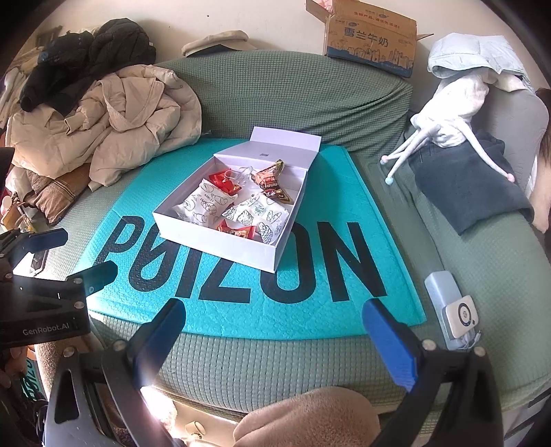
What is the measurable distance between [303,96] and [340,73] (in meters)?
0.145

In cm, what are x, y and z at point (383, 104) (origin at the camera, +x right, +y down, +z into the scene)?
(34.9, -42.8, 51.0)

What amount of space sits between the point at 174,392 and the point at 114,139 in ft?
2.183

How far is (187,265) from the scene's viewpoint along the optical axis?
1.048ft

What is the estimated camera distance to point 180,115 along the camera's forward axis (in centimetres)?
55.5

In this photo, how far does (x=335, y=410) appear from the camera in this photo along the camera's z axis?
0.499ft

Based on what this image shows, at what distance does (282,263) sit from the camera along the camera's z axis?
333 mm

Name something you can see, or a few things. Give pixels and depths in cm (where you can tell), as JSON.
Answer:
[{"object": "teal mat", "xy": [331, 275], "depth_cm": 31.6}, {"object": "green sofa", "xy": [293, 89], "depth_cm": 54.1}, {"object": "cardboard carton", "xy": [372, 38]}, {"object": "pale case", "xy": [442, 285], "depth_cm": 28.2}, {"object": "white box", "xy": [220, 246], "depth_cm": 31.3}]

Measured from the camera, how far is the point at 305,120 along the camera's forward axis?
61.2cm

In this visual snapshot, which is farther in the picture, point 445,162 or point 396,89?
point 396,89

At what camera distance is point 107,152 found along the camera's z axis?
1.491 ft

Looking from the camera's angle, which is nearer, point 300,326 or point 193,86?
point 300,326

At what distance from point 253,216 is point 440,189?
1.251 ft

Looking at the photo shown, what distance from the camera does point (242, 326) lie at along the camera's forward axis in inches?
10.09

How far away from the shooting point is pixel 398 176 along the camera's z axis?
58.5 cm

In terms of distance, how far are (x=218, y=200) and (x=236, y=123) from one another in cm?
42.9

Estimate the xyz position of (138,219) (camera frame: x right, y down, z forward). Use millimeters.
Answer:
(-288, -41, 385)

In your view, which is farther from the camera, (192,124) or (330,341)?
(192,124)
